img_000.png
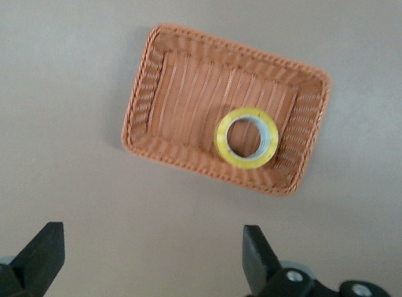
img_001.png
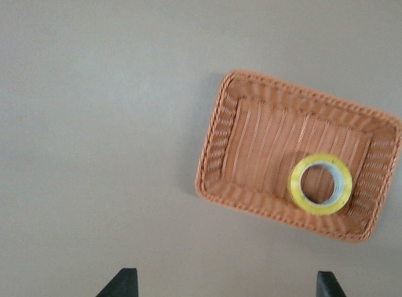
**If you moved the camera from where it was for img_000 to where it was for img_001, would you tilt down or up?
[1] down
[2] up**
[2] up

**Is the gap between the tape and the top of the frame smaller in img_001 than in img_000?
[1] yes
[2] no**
[2] no

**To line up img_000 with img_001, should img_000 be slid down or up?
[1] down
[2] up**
[1] down

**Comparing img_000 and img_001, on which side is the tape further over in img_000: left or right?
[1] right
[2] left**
[2] left

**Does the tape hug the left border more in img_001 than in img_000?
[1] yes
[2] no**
[2] no

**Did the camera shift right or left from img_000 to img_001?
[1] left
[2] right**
[1] left

